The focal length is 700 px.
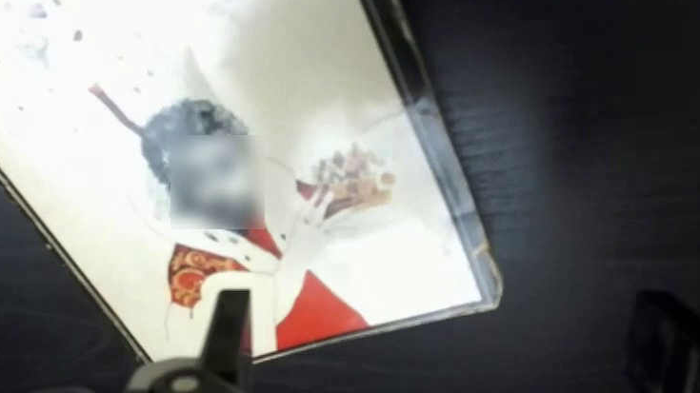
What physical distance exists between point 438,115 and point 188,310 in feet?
0.31

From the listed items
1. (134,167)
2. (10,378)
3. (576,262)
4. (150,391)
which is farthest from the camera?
(10,378)

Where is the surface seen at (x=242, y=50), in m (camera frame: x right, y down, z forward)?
(-0.026, -0.034, 0.167)

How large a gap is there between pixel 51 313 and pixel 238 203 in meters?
0.07

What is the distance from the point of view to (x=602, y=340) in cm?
21.9

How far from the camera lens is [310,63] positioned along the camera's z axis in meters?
0.17

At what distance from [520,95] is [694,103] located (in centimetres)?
4.3

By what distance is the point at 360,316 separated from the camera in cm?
21.0

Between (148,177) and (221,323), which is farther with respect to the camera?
(148,177)

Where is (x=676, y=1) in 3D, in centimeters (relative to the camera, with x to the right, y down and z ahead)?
(7.3, -4.4, 16.7)

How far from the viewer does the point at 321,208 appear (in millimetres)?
190

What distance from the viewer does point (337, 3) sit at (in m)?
0.16

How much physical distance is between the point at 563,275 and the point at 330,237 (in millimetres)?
69

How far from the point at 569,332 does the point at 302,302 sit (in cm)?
8.2

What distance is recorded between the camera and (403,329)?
214mm

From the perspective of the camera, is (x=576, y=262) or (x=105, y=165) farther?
(x=576, y=262)

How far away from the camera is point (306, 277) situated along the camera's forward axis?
202 mm

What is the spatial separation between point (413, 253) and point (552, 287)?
4.3cm

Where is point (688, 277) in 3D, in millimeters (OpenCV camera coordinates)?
(97, 24, 207)

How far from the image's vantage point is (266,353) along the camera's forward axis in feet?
0.72

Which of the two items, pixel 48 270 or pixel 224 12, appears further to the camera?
pixel 48 270

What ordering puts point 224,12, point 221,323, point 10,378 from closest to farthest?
point 221,323 < point 224,12 < point 10,378

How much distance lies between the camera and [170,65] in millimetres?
169
